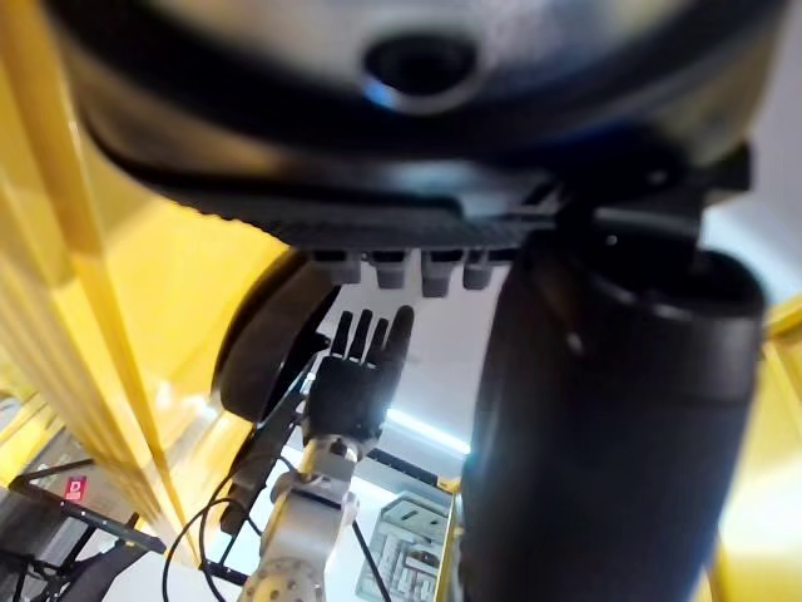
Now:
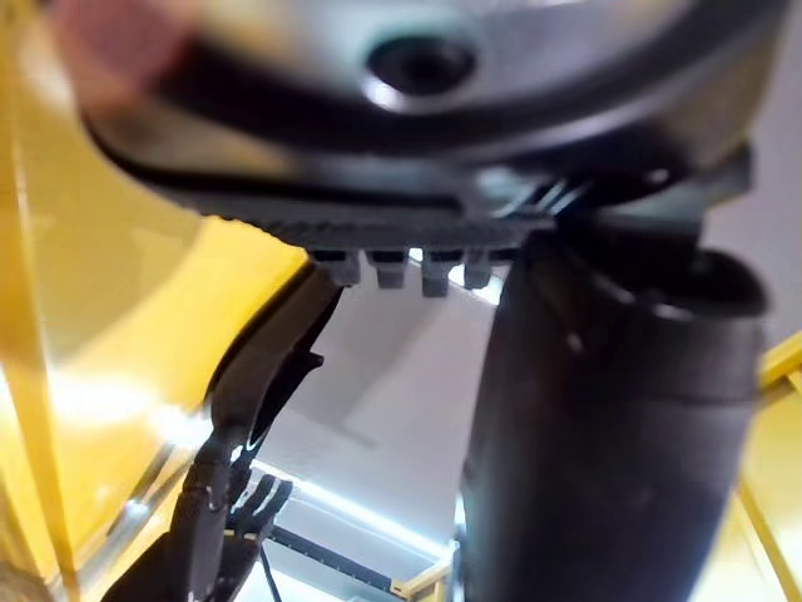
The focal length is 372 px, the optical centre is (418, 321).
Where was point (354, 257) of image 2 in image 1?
on the gripper
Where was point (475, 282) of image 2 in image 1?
on the gripper
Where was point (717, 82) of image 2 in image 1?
on the gripper
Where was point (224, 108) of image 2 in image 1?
on the gripper
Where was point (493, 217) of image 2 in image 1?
on the gripper
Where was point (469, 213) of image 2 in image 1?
on the gripper
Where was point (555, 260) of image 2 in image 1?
on the gripper
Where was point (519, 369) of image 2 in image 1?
on the gripper
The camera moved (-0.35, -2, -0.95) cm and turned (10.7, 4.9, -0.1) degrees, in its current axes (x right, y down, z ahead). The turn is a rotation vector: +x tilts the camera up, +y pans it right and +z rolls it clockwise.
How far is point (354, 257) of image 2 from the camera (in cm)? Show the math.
Match in image 1: it moves with the camera, so can't triangulate
Depth ≈ 10.1 cm
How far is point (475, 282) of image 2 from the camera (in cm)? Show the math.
Match in image 1: it moves with the camera, so can't triangulate
Depth ≈ 12.2 cm
